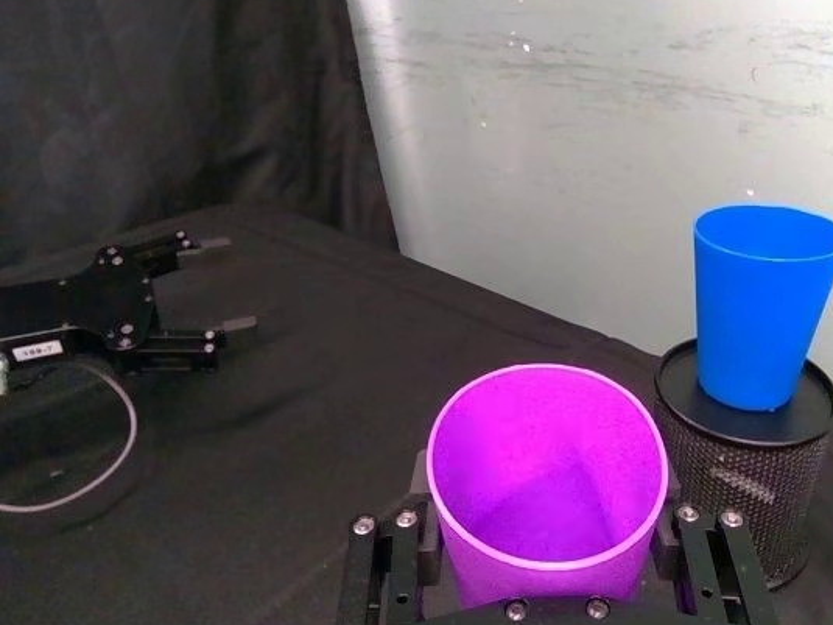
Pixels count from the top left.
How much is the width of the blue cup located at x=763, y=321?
5.1 centimetres
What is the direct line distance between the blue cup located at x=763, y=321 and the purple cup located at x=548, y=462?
13.2 centimetres
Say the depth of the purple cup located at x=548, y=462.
17.1 centimetres
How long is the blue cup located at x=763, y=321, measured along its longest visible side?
9.5 centimetres
